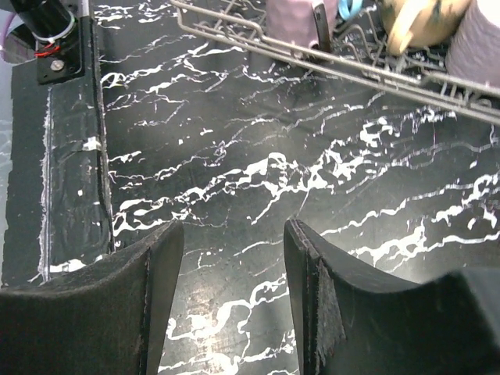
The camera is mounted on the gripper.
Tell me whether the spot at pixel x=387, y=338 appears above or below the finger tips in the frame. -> In the frame, the spot at pixel x=387, y=338 is below the finger tips.
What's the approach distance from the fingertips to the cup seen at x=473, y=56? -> It's 232 millimetres.
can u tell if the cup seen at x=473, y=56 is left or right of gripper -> Confirmed: right.
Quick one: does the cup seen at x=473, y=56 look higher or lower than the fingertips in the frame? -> The cup seen at x=473, y=56 is higher in the frame.
